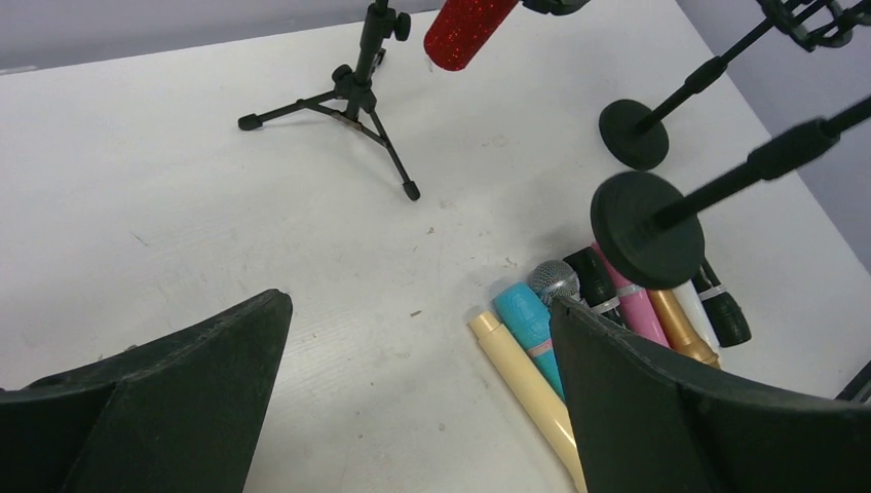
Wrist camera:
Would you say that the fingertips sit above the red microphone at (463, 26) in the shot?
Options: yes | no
no
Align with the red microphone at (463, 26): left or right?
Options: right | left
right
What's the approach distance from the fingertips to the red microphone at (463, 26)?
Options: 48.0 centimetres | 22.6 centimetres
22.6 centimetres
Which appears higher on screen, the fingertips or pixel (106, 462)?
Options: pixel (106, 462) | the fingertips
the fingertips
